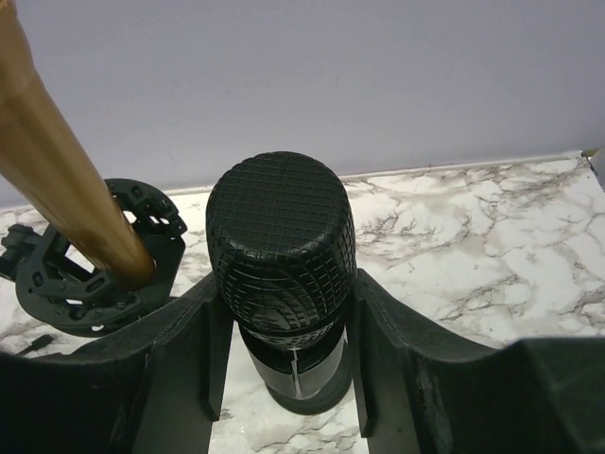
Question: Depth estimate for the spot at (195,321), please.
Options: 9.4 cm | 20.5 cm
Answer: 9.4 cm

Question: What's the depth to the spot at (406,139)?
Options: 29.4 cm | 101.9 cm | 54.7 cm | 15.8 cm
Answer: 54.7 cm

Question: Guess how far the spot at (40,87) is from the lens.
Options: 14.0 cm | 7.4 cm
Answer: 14.0 cm

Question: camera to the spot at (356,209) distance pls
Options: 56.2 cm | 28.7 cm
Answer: 56.2 cm

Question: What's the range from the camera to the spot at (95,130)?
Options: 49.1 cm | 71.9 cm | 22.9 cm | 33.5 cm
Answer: 49.1 cm

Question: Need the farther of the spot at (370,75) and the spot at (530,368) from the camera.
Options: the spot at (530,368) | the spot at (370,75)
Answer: the spot at (370,75)

